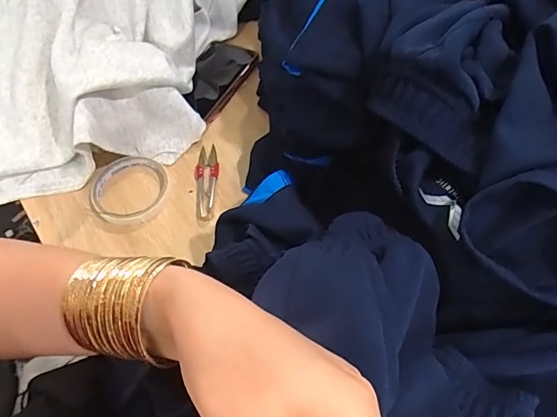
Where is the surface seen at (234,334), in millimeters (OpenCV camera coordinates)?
(-17, 49, 166)

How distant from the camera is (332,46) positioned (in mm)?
367

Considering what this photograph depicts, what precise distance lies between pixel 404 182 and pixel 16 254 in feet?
0.818

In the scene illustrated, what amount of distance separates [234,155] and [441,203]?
269 millimetres

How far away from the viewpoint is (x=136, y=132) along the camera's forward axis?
0.487 metres

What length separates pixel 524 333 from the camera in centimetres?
27.2

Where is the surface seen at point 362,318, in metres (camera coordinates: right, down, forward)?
(0.045, 0.059, 0.234)

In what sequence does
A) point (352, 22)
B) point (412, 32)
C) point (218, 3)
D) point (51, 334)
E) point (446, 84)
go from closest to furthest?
point (51, 334) → point (446, 84) → point (412, 32) → point (352, 22) → point (218, 3)

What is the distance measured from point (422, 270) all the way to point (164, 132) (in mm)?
357

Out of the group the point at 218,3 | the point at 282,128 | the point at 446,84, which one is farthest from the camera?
the point at 218,3

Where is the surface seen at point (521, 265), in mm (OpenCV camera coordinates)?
(154, 36, 276)

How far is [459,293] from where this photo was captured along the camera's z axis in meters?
0.297

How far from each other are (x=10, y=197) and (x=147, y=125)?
0.183 m

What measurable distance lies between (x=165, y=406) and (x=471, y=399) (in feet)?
0.618

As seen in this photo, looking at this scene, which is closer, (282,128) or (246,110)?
(282,128)

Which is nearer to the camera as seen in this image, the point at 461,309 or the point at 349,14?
the point at 461,309

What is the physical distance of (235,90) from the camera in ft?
1.859

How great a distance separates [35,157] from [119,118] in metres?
0.112

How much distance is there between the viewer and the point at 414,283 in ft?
0.835

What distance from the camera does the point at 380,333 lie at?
0.770 feet

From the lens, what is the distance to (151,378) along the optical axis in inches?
11.41

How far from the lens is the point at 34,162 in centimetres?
49.6

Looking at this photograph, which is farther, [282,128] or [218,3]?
[218,3]
